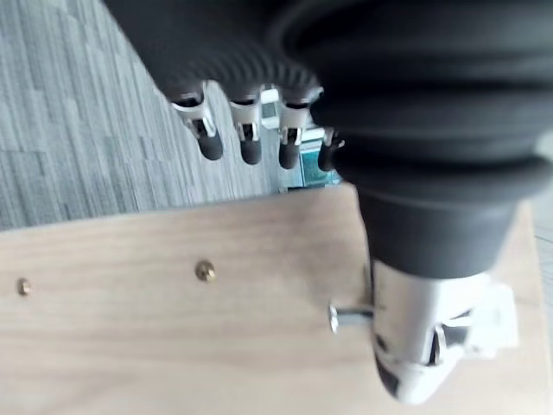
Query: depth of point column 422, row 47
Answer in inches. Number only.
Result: 1.3
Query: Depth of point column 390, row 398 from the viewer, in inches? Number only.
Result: 2.9
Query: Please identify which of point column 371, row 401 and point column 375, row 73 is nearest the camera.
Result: point column 375, row 73
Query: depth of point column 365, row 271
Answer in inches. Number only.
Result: 3.0
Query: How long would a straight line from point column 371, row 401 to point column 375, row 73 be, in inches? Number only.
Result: 3.3
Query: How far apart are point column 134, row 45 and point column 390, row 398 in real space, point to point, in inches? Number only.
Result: 4.5
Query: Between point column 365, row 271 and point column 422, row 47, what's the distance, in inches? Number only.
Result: 2.3
